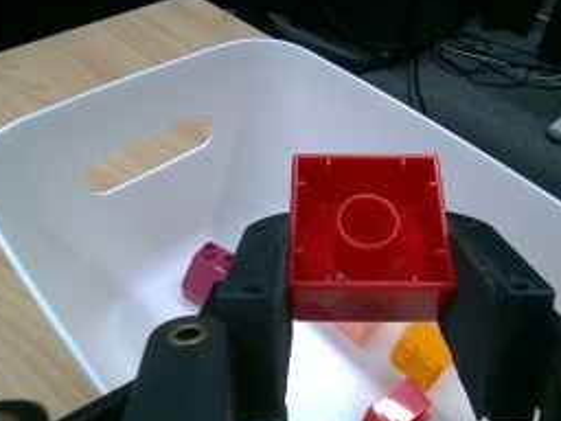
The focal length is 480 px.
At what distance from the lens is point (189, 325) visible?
7.1 cm

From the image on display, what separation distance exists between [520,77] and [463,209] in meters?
1.84

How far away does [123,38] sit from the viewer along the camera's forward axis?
55.4 centimetres

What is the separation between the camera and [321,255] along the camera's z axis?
0.342 feet

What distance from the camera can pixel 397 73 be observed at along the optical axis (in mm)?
1737

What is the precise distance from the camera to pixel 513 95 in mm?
1709

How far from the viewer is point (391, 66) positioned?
5.721 feet

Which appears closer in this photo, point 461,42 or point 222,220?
point 222,220

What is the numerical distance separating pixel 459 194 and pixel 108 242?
0.20 meters

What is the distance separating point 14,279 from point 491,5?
7.002 ft

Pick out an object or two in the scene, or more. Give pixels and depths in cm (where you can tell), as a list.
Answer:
- orange block (421, 354): 26.8 cm
- small red block (399, 413): 24.4 cm
- dark pink block (211, 272)

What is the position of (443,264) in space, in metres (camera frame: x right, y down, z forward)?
(0.032, 0.010, 0.089)

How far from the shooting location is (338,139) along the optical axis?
0.929 ft

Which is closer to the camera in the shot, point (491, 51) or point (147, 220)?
point (147, 220)

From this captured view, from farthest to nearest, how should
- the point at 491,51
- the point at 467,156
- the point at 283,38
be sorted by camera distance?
the point at 491,51
the point at 283,38
the point at 467,156

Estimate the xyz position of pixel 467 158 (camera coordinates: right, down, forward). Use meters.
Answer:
(0.091, -0.025, 0.222)

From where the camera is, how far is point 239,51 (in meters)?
0.28

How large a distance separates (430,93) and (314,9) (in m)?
0.50
